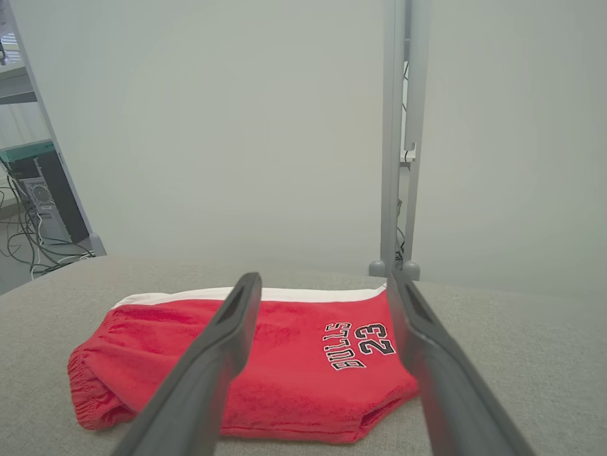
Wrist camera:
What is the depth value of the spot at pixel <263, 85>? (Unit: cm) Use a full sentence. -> The spot at pixel <263, 85> is at a depth of 68.3 cm.
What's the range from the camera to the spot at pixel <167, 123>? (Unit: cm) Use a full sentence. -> Along the camera's viewing axis, the spot at pixel <167, 123> is 80.6 cm out.
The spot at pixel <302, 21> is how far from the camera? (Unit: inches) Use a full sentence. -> Along the camera's viewing axis, the spot at pixel <302, 21> is 24.2 in out.
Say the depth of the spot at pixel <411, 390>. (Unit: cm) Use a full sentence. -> The spot at pixel <411, 390> sits 21.7 cm from the camera.
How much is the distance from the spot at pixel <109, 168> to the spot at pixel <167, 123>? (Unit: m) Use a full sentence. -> A straight line from the spot at pixel <109, 168> to the spot at pixel <167, 123> would be 0.273 m long.
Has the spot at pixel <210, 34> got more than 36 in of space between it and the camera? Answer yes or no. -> no
